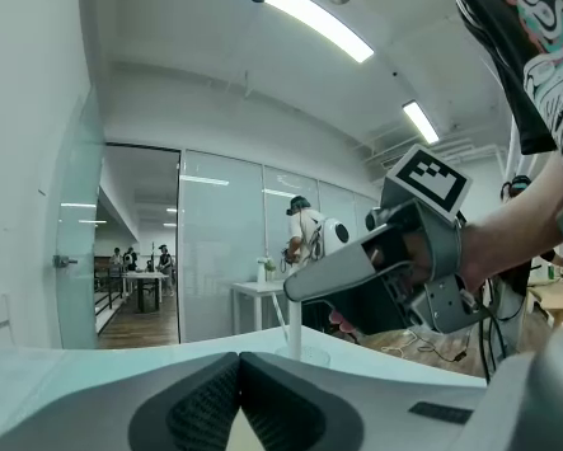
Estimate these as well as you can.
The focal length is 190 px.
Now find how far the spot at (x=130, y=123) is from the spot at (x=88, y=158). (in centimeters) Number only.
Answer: 85.4
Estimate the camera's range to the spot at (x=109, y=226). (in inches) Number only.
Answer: 119.4
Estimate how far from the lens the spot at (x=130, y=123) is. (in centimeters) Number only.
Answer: 165.5
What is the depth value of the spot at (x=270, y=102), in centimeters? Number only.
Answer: 281.9
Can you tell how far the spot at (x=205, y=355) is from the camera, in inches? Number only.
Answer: 14.0
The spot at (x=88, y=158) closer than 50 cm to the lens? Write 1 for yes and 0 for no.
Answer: 0
